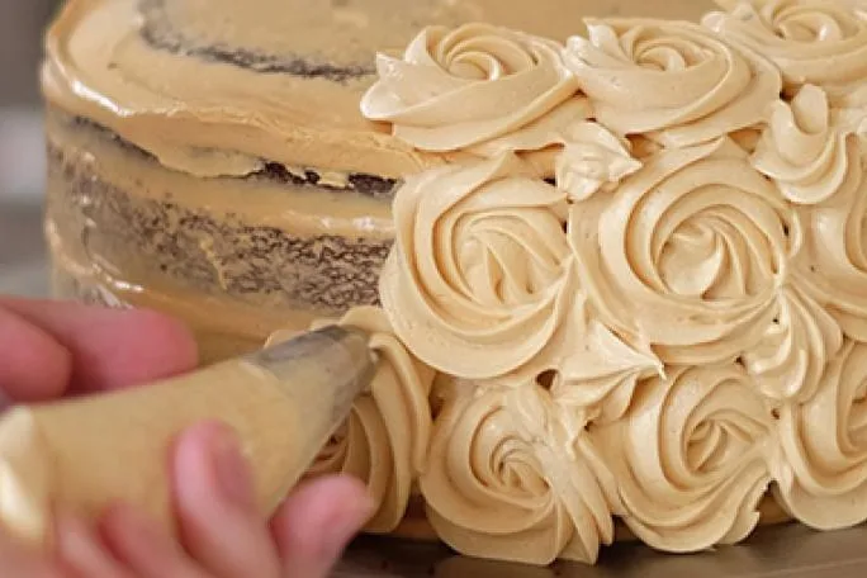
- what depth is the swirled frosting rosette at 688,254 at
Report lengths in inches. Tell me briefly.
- 18.2 inches.
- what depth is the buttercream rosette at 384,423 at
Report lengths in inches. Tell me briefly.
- 18.3 inches.
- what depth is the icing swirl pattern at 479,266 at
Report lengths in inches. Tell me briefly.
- 18.1 inches.
